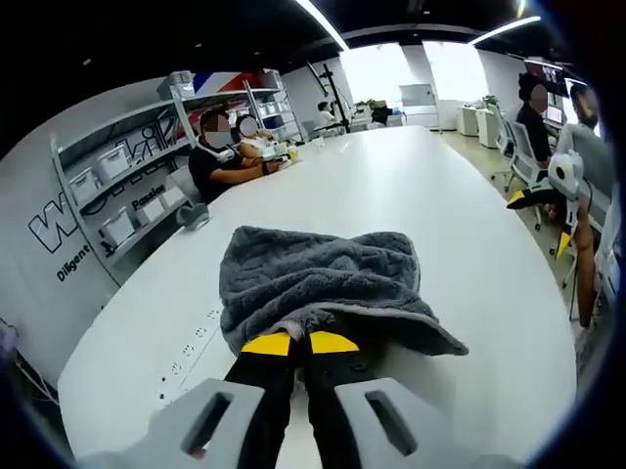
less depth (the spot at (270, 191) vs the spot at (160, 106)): The spot at (270, 191).
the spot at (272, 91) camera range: 349cm.
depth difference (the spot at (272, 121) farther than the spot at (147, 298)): 323cm.
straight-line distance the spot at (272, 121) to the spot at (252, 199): 363cm.
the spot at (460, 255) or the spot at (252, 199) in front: The spot at (460, 255).
